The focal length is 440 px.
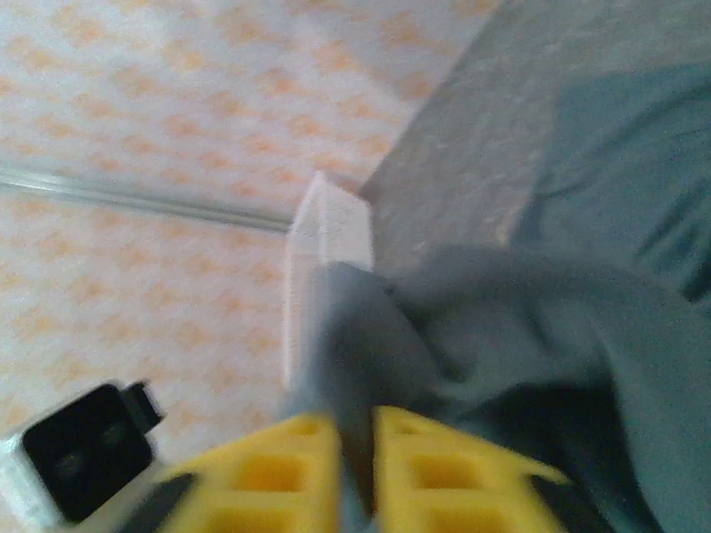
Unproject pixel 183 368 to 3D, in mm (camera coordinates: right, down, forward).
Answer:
(-315, 188, 772)

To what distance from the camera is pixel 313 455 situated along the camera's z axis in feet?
0.23

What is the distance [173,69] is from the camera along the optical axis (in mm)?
591

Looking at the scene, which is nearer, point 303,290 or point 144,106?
point 144,106

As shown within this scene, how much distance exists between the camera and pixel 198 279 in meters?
0.84

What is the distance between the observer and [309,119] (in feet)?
2.25

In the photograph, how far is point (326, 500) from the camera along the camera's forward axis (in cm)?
6.1

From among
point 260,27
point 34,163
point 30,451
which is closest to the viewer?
point 30,451

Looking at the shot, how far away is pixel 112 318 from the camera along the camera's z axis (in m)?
0.76

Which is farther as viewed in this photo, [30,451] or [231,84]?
[231,84]

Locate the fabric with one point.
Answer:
(578, 333)

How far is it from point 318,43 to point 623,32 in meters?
0.35

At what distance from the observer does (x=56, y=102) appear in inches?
25.11

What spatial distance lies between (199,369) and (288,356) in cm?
16.1

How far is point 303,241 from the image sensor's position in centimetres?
93.6

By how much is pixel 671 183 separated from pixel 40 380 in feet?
2.79

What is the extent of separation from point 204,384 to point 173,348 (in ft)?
0.28

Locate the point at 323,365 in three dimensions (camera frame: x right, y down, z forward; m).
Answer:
(-0.008, 0.022, 0.091)
